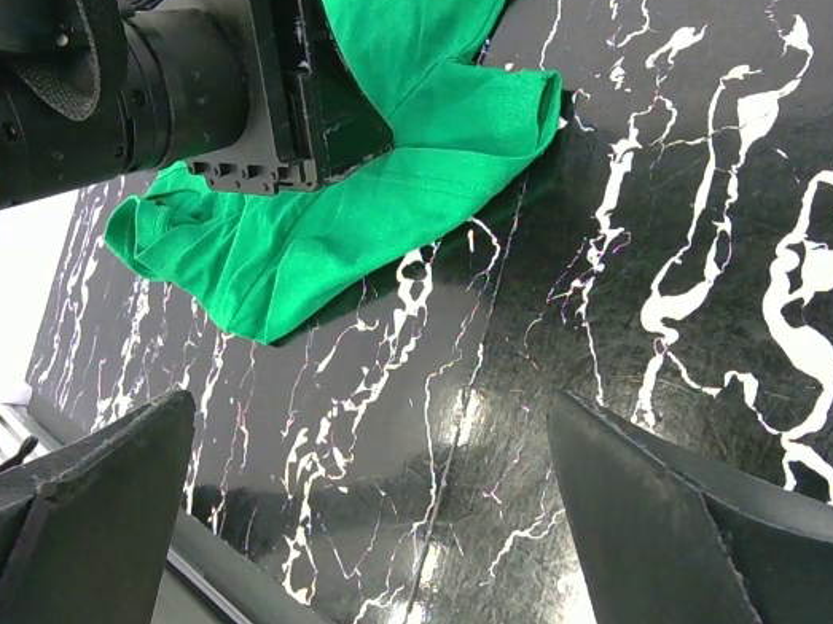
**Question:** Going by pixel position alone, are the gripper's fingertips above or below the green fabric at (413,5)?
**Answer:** The gripper's fingertips appear below the green fabric at (413,5) in the picture.

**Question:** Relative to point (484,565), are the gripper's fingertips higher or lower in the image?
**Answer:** In the image, the gripper's fingertips appear higher than point (484,565).

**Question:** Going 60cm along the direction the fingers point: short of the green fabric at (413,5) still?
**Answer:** no

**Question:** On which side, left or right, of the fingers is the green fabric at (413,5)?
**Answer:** Should be right.

